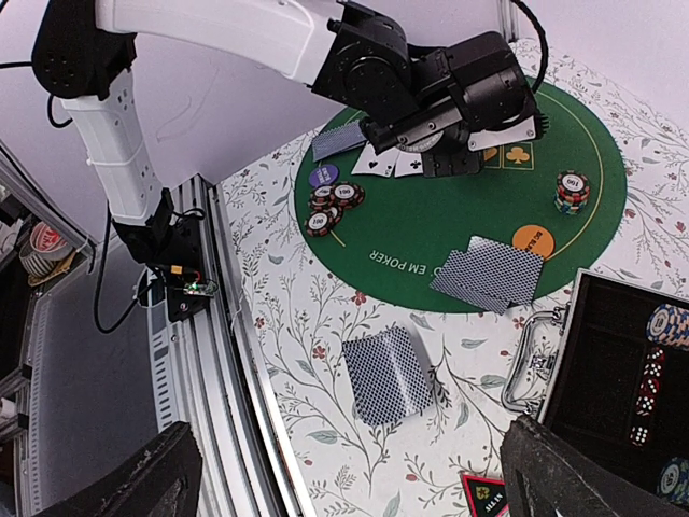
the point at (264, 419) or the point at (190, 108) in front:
the point at (264, 419)
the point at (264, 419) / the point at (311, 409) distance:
5.8 centimetres
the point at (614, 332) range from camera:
28.2 centimetres
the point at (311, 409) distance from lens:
35.9 centimetres
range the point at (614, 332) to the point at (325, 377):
29.9 centimetres
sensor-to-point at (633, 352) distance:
27.1 centimetres
